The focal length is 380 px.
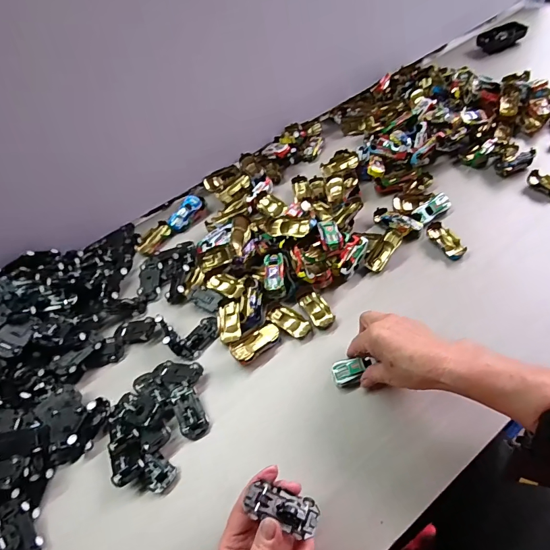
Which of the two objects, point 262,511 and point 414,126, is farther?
point 414,126

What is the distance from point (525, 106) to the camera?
0.634 meters

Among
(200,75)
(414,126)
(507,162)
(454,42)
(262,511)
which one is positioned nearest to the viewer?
(262,511)

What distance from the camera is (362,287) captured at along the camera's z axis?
19.79 inches

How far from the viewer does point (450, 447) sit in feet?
1.136

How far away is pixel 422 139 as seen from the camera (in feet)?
1.993

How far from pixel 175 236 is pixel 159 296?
12.6 cm

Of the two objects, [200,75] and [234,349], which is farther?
[200,75]

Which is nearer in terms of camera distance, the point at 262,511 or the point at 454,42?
the point at 262,511

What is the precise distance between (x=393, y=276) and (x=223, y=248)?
0.241m

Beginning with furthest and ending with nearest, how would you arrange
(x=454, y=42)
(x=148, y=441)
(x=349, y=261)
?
(x=454, y=42)
(x=349, y=261)
(x=148, y=441)

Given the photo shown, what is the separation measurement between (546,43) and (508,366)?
827mm

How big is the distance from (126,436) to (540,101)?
0.805 m

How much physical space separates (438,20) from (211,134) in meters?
0.719

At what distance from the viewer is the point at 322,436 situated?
400 mm

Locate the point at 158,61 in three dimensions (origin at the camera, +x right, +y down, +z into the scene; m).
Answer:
(-0.303, -0.570, 1.154)

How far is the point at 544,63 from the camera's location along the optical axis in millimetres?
738

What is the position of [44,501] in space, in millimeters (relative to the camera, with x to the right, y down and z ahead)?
(-240, 243, 411)

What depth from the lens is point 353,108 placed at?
0.736 metres

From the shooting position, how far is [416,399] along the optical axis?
385 millimetres

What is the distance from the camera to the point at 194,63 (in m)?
1.210

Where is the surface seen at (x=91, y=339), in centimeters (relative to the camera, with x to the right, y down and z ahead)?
(-22.9, 8.6, 51.1)

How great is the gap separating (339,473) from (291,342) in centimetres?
16.6
